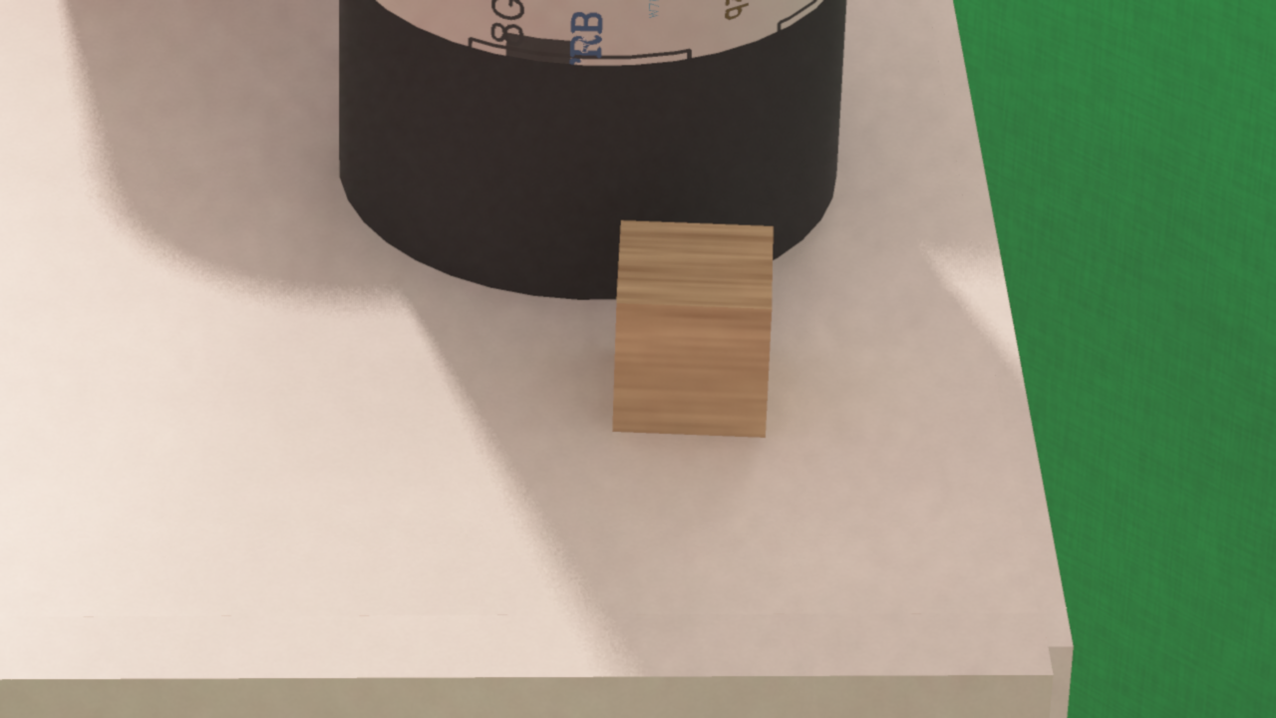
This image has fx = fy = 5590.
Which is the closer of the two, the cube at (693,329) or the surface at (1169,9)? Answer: the cube at (693,329)
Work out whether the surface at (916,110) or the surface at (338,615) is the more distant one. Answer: the surface at (916,110)
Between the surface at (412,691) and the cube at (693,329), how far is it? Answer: 7.3 cm
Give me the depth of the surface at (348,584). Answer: 76.0 cm
